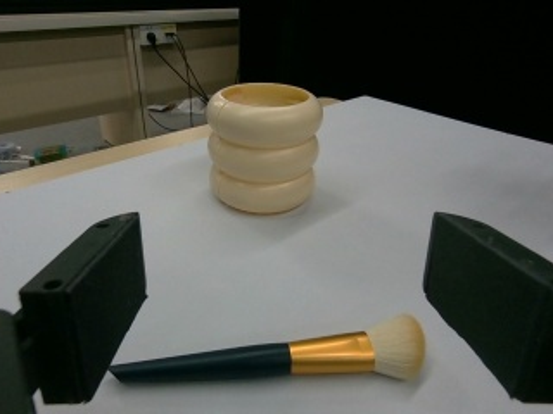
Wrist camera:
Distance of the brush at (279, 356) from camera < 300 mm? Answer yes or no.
Yes.
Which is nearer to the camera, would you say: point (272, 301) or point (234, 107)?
Point (272, 301).
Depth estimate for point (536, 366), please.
Approx. 70 mm.
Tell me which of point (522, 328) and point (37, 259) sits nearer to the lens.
Point (522, 328).
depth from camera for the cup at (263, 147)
Approx. 303 mm.
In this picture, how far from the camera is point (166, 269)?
Approx. 275 mm.
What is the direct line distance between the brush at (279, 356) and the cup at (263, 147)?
Approx. 166 mm.
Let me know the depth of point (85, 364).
Approx. 67 mm.
